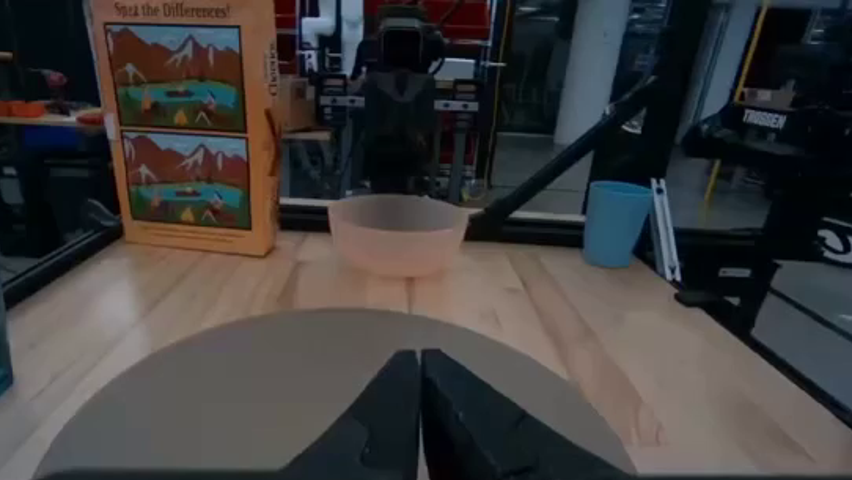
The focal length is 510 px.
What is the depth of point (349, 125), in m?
0.596
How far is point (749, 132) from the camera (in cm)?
77.9
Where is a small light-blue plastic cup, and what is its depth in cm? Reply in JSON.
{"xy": [620, 202], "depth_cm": 65.5}
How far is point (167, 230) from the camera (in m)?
0.667
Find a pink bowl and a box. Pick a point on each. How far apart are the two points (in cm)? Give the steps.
Pink bowl: at (406, 217), depth ~ 68.2 cm
Box: at (186, 52), depth ~ 57.3 cm
Difference in the image plane ~ 30.8 cm
Depth difference = 68.2 - 57.3 = 10.9 cm
Distance = sqrt(difference in the image plane**2 + depth difference**2) = sqrt(30.8**2 + 10.9**2) = 32.7 cm
